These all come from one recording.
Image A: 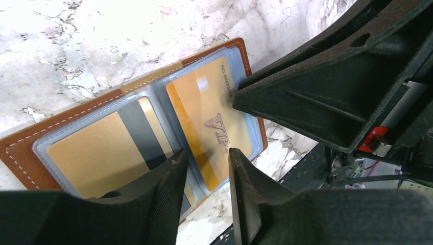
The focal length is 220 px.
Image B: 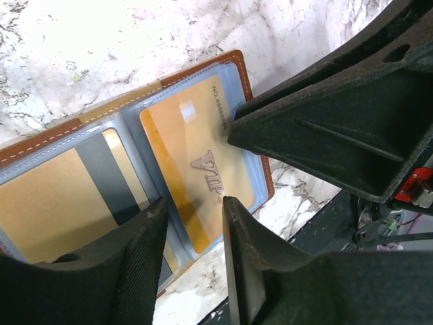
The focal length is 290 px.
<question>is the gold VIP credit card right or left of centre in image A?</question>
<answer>Left</answer>
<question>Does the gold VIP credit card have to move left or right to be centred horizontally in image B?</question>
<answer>Right</answer>
